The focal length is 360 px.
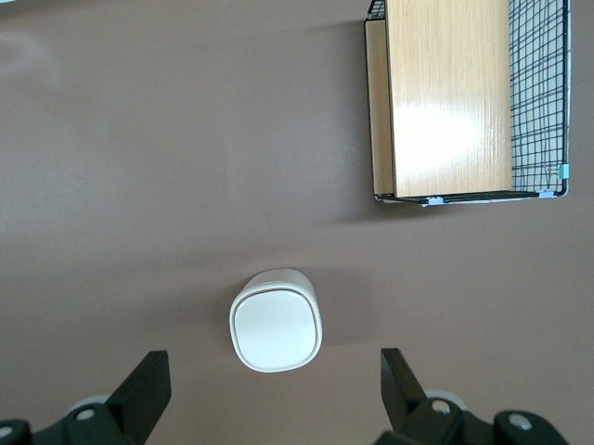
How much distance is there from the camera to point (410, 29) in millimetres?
459

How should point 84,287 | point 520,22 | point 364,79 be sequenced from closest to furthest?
1. point 520,22
2. point 364,79
3. point 84,287

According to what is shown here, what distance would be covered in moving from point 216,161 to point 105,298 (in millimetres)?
329

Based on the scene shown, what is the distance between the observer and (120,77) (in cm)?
62.1

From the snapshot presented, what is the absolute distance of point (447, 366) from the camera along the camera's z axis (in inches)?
26.08

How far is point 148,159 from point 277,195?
0.785 ft

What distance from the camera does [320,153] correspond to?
2.063 feet

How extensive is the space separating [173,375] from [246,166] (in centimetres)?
41.5

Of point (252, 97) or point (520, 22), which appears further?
point (252, 97)

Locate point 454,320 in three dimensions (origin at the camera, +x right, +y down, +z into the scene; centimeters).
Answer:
(28.2, 17.9, 65.4)

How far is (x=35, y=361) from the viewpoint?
67.0 centimetres

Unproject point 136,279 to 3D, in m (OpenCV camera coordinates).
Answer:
(-0.302, 0.104, 0.654)

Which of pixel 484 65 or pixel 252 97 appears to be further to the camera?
pixel 252 97

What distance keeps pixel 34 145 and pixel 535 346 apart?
984 mm

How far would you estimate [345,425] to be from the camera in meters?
0.68

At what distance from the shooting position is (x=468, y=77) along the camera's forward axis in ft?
1.52

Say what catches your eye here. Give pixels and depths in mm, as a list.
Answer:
- trash can (277, 320): 519 mm

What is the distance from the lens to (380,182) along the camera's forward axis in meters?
0.60
